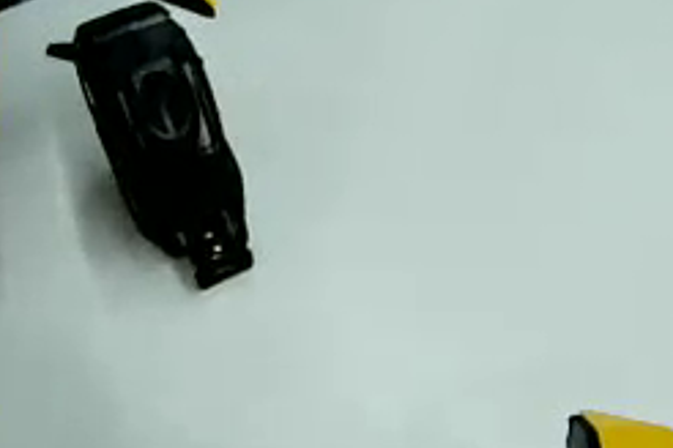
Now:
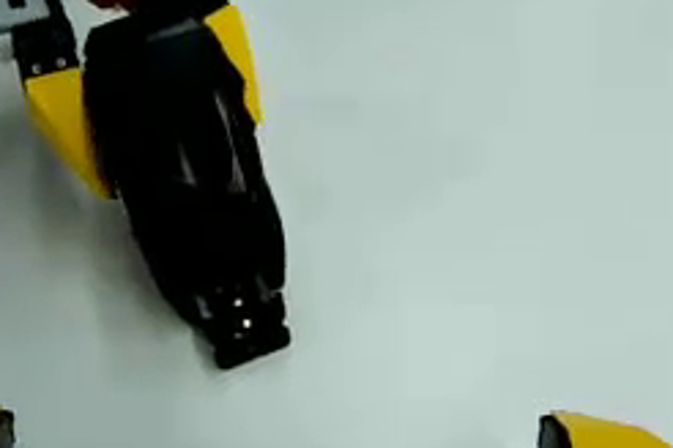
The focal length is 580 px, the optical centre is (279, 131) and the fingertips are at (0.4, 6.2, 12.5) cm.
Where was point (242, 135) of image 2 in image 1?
[205, 97]
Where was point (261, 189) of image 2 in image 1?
[222, 142]
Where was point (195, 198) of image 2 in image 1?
[171, 155]
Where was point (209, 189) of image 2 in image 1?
[183, 142]
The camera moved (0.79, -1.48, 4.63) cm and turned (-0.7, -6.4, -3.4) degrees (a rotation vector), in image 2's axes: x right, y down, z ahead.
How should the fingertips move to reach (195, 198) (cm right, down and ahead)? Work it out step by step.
In image 1: (171, 155)
Lens distortion: small
With the camera's turn undone = (171, 155) rotated by (0.7, 6.4, 3.4) degrees = (236, 143)
Parallax in y = 143 - 198 = -55 px
Pixels from centre = 143 - 131 = 12 px
Depth = (focal length * move down - pixels from centre * move ahead) / parallax = (580 * (-1.48) - 12 * 4.63) / (-55) = (-858.4 - 55.56) / (-55) = -913.96 / (-55) = 16.6 cm
Right of the camera = (x - centre x) * depth / focal length = (195 - 279) * 16.6 / 580 = -2.4 cm
Down from the camera = (y - centre y) * depth / focal length = (198 - 131) * 16.6 / 580 = 1.9 cm
Offset = (right, down, depth) - fingertips = (-2.4, 1.9, 16.6) - (0.4, 6.2, 12.5) = (-2.8, -4.3, 4.1) cm
Between the fingers? no
